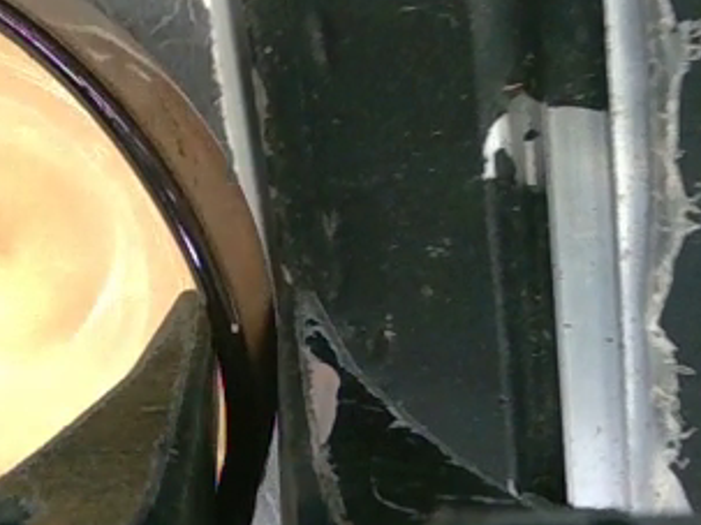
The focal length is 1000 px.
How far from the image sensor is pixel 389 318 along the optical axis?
17.6 centimetres

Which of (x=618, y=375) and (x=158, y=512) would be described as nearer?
(x=158, y=512)

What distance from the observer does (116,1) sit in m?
0.173

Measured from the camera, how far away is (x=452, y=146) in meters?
0.160

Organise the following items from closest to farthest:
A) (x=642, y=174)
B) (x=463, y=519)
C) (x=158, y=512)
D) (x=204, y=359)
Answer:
(x=463, y=519)
(x=158, y=512)
(x=204, y=359)
(x=642, y=174)

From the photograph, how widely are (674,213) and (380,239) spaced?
4.8cm

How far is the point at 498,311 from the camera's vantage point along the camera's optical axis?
0.550 ft

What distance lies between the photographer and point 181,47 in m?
0.172

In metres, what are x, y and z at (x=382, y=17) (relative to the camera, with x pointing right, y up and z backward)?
(0.005, 0.039, -0.156)

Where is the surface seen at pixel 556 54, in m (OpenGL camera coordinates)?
(0.030, 0.031, -0.148)

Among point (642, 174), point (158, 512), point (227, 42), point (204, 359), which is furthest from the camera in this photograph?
point (227, 42)

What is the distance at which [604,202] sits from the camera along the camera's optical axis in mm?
152

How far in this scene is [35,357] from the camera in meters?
0.187

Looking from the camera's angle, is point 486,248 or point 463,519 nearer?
point 463,519

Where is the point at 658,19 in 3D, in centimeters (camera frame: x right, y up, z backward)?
(4.2, 3.3, -13.8)

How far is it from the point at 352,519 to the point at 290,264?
110 mm

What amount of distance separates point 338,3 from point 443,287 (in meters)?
0.050

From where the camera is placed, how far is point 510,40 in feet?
0.492

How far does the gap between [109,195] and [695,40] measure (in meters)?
0.097

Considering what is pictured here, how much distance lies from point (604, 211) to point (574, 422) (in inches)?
1.47

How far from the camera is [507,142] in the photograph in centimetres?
15.6

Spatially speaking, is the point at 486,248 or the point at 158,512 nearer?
the point at 158,512

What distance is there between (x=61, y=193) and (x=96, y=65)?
61 mm
